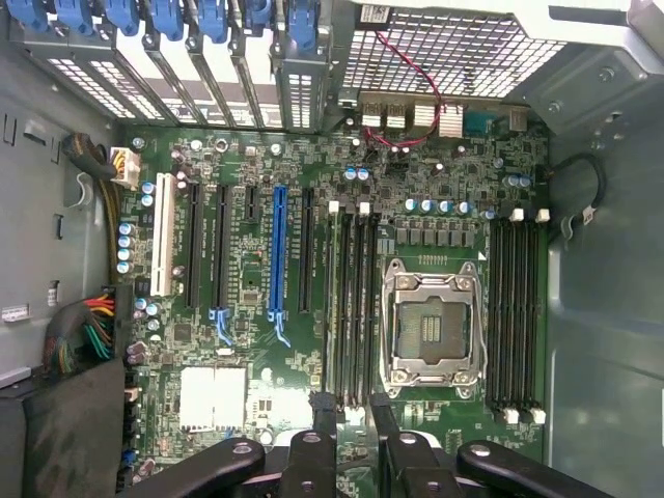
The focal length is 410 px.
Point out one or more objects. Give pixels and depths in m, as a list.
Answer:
- socket (431, 327): 0.307 m
- ram (336, 312): 0.303 m

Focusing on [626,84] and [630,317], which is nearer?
[626,84]

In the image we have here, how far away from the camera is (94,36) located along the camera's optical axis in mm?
192

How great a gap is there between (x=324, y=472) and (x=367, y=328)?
21.7 centimetres

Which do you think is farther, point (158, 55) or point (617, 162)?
point (617, 162)

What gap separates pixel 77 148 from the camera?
234 mm

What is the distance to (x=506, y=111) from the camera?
0.296m

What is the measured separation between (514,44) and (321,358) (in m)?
0.233

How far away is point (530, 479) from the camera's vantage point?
90mm

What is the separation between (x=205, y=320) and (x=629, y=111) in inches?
11.68

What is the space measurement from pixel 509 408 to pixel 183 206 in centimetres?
28.2

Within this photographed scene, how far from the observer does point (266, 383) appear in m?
0.300

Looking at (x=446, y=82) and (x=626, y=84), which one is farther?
(x=446, y=82)

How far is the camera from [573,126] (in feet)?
0.832

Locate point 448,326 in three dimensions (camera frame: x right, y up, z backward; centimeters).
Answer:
(8.9, -5.5, -30.7)

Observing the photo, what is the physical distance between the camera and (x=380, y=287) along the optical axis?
1.007 feet

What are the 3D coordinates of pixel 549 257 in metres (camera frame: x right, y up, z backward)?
(0.170, -0.003, -0.317)

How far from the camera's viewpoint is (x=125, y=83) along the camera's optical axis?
0.231 meters
